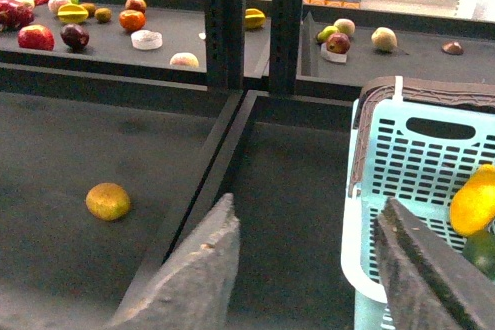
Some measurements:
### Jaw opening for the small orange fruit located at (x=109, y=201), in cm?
About 7.3 cm

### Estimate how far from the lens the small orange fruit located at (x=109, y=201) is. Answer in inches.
About 26.1 in

